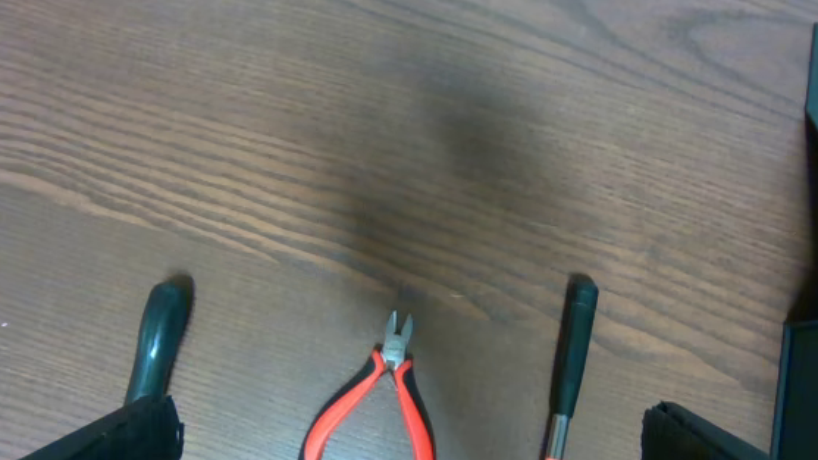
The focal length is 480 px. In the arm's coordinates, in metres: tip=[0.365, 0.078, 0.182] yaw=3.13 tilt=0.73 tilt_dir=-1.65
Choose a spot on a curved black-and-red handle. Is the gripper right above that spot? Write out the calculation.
Curved black-and-red handle: at (345, 400)
Where the gripper would land: (390, 402)
Offset right in the image: about -0.025 m
Offset up in the image: about 0.001 m
Image right, in the arm's axes = (cos(yaw), sin(yaw)) = (cos(3.13), sin(3.13)) = (-1.000, 0.012)
Image up, in the arm's axes = (-sin(yaw), cos(yaw)) = (-0.012, -1.000)
Move = offset right * image right + offset up * image up = -0.025 * (-1.000, 0.012) + 0.001 * (-0.012, -1.000) = (0.025, -0.001) m
Goal = tip + move = (0.365, 0.078) + (0.025, -0.001) = (0.390, 0.077) m
Length of the move = sqrt(0.025^2 + (-0.001)^2) = 0.025 m
Lined up (within 0.02 m)? 0.025 >= 0.02, so no
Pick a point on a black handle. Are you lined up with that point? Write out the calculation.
Black handle: at (166, 313)
Where the gripper would land: (390, 402)
Offset right in the image: about -0.127 m
Offset up in the image: about 0.047 m
Image right, in the arm's axes = (cos(yaw), sin(yaw)) = (cos(3.13), sin(3.13)) = (-1.000, 0.012)
Image up, in the arm's axes = (-sin(yaw), cos(yaw)) = (-0.012, -1.000)
Move = offset right * image right + offset up * image up = -0.127 * (-1.000, 0.012) + 0.047 * (-0.012, -1.000) = (0.126, -0.049) m
Goal = tip + move = (0.365, 0.078) + (0.126, -0.049) = (0.491, 0.029) m
Length of the move = sqrt(0.126^2 + (-0.049)^2) = 0.135 m
Lined up (within 0.02 m)? 0.135 >= 0.02, so no
